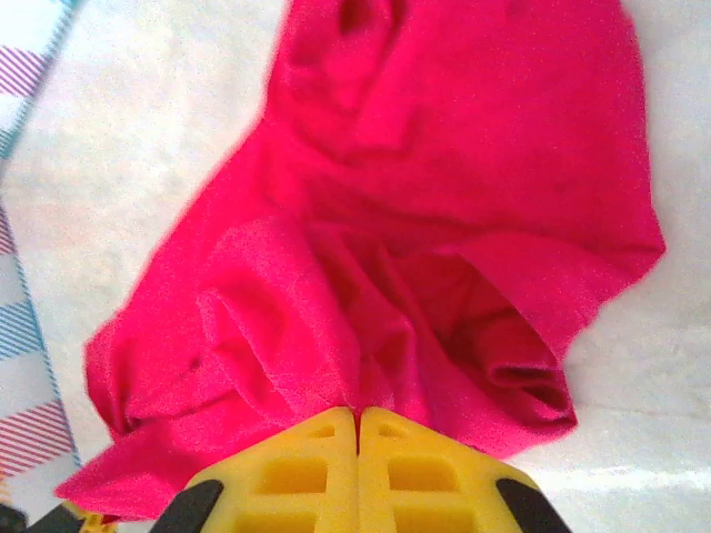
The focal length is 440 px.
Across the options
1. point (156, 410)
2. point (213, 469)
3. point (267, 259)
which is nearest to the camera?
point (213, 469)

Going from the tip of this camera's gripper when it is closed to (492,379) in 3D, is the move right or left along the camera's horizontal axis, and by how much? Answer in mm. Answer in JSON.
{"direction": "right", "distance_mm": 61}

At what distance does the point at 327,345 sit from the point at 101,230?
0.450 metres

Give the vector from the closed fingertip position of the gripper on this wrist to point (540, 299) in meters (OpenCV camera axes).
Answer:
(0.077, -0.022, 0.087)

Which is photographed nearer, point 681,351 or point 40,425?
point 681,351

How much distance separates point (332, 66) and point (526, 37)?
0.305ft

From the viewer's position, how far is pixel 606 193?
0.178m

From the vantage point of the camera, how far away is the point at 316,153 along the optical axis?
263 mm

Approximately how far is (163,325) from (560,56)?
1.219 feet

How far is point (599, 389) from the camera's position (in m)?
0.197

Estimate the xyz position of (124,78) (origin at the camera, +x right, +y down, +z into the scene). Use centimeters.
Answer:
(-21.2, -17.9, 40.7)

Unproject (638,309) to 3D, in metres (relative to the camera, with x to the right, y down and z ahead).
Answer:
(0.122, 0.017, 0.183)

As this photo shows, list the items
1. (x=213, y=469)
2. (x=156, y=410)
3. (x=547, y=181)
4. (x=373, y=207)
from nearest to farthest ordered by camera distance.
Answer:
(x=213, y=469) < (x=547, y=181) < (x=373, y=207) < (x=156, y=410)

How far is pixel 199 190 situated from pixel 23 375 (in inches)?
23.00

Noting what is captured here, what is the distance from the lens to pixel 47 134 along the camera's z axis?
0.542 m

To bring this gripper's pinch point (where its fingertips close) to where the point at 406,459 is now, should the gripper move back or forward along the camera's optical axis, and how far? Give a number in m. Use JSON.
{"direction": "back", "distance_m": 0.022}

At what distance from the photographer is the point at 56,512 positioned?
40.1 cm

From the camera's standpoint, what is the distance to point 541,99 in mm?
185

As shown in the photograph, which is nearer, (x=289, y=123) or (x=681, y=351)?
(x=681, y=351)

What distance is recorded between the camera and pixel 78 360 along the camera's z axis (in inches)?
23.26

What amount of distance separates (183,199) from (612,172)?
0.320 metres

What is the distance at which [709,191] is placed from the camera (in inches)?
6.44

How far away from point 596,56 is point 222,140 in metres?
0.253

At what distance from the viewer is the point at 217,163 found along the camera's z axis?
340mm

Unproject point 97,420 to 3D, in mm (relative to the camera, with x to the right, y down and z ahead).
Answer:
(-340, 205, 581)

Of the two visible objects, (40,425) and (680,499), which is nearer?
(680,499)

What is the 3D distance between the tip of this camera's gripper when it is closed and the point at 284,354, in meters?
0.056
